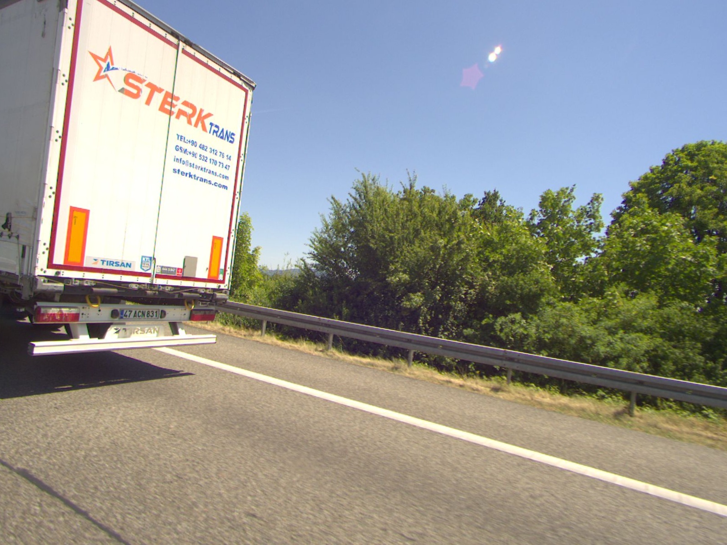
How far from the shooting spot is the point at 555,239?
48.0ft

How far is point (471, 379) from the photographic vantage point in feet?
29.7

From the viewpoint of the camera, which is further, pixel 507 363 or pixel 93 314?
pixel 507 363

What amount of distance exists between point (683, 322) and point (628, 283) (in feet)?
9.59

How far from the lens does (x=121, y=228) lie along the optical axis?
3648 mm

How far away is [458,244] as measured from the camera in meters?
11.6

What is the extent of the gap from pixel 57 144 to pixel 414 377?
259 inches

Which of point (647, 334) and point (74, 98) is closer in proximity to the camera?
point (74, 98)

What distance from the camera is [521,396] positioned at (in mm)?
8180

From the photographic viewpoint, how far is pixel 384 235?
12.6 m

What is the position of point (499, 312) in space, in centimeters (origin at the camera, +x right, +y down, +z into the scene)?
(358, 103, 1200)

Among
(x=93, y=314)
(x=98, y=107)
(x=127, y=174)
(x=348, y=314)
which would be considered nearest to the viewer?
(x=98, y=107)

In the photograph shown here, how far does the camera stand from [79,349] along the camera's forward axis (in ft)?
21.9

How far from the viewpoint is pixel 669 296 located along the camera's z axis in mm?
13333

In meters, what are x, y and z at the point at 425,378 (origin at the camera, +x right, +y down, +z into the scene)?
(1.15, 1.91, 8.43)

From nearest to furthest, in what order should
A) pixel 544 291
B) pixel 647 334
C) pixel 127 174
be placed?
1. pixel 127 174
2. pixel 647 334
3. pixel 544 291

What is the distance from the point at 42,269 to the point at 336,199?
10.3 m

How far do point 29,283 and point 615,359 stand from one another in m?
11.3

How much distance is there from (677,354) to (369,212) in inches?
313

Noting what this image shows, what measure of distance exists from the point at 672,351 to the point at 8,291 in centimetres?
1199

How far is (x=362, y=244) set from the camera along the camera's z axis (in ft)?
42.2

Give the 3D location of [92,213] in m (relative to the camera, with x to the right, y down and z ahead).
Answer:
(-2.24, -0.47, 3.60)

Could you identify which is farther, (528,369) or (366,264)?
(366,264)
